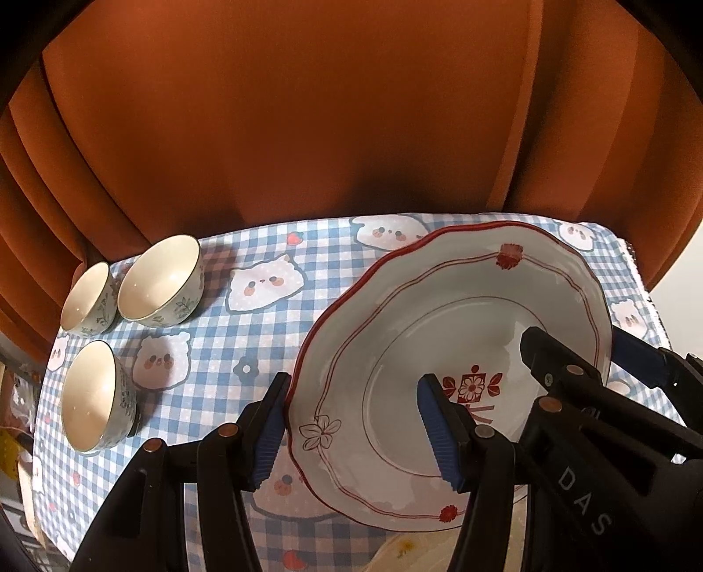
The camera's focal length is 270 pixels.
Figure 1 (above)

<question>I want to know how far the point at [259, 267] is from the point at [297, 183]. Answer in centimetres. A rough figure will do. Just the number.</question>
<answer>12</answer>
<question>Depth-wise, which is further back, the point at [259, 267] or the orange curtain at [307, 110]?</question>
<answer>point at [259, 267]</answer>
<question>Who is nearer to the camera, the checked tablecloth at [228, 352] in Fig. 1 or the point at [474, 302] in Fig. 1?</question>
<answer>point at [474, 302] in Fig. 1</answer>
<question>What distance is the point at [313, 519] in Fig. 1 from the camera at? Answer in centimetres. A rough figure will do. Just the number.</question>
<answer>17</answer>
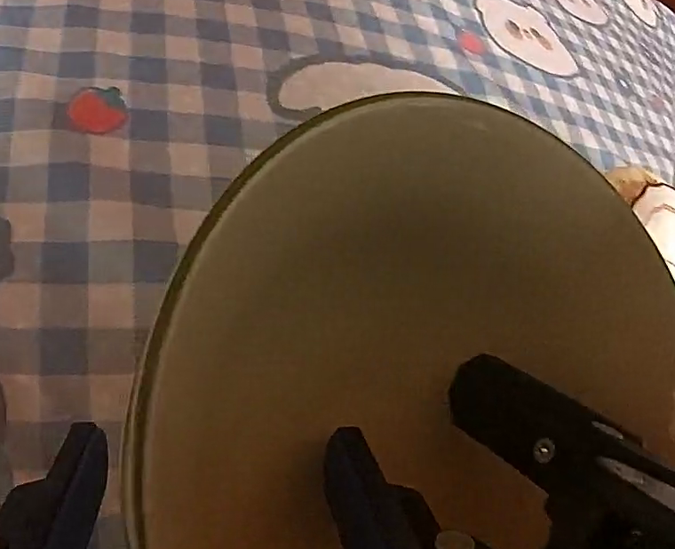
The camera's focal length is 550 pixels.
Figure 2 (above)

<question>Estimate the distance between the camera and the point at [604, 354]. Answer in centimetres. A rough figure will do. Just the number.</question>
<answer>12</answer>
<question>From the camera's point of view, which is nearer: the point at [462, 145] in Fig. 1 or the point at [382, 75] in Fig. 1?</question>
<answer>point at [382, 75] in Fig. 1</answer>
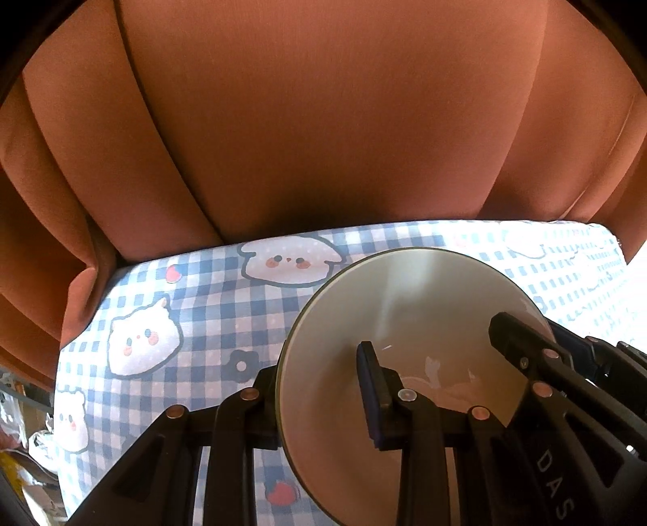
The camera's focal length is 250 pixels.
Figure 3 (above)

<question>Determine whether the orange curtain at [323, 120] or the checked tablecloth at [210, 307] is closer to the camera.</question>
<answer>orange curtain</answer>
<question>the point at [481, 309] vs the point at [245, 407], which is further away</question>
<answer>point at [481, 309]</answer>
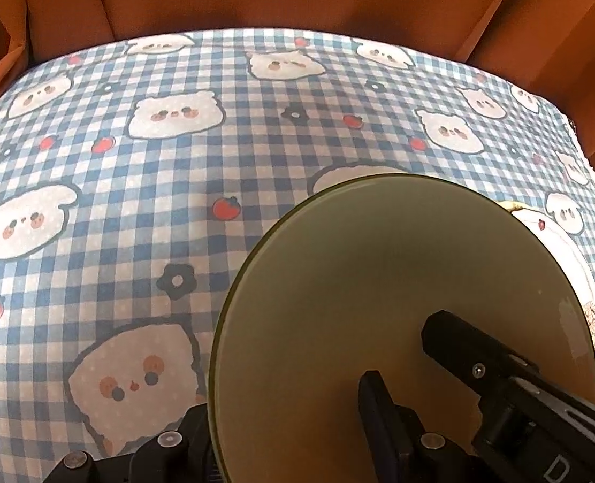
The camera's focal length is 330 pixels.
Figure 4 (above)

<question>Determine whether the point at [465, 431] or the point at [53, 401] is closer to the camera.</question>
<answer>point at [465, 431]</answer>
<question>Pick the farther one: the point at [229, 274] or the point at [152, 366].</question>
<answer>point at [229, 274]</answer>
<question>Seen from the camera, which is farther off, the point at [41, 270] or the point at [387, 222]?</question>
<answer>point at [41, 270]</answer>
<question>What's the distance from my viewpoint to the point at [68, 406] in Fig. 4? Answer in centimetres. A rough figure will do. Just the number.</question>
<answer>17</answer>
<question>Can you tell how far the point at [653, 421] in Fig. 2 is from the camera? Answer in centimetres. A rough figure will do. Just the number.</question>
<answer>11</answer>
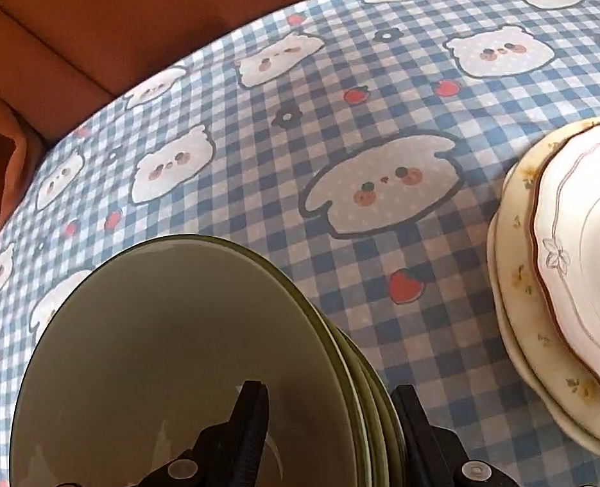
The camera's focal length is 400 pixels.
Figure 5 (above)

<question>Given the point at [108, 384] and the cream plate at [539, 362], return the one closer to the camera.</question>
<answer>point at [108, 384]</answer>
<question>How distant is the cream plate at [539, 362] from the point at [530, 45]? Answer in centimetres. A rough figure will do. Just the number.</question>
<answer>31</answer>
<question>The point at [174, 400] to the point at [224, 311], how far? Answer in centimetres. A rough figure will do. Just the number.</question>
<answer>5</answer>
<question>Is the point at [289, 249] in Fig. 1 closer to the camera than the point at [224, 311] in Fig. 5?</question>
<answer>Nope.</answer>
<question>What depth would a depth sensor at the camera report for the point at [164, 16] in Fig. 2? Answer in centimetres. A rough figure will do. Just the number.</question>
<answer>21</answer>
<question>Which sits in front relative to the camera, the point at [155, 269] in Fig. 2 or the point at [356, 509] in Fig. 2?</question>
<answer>point at [356, 509] in Fig. 2</answer>
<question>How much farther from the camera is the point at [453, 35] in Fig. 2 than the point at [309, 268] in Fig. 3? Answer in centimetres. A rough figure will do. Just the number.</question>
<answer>6</answer>
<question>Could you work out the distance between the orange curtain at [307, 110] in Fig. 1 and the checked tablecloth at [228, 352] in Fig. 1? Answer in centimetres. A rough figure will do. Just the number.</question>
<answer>28</answer>
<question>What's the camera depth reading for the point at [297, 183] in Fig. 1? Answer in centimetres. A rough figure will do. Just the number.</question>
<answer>33</answer>
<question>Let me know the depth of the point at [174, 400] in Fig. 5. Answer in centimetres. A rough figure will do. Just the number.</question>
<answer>13</answer>
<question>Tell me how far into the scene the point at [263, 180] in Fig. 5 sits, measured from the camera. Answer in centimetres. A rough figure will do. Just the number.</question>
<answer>32</answer>
